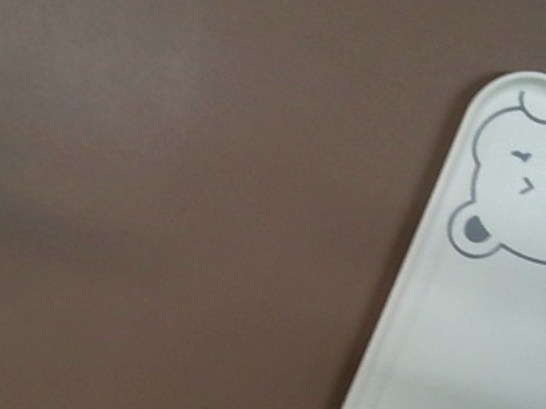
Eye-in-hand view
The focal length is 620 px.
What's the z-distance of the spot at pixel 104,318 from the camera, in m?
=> 0.399 m
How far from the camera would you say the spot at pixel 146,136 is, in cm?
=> 38.8 cm
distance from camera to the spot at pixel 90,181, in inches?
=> 15.4 in
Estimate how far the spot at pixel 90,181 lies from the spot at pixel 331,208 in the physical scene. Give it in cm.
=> 15.3 cm
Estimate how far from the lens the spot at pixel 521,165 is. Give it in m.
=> 0.378 m
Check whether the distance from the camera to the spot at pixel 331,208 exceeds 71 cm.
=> no
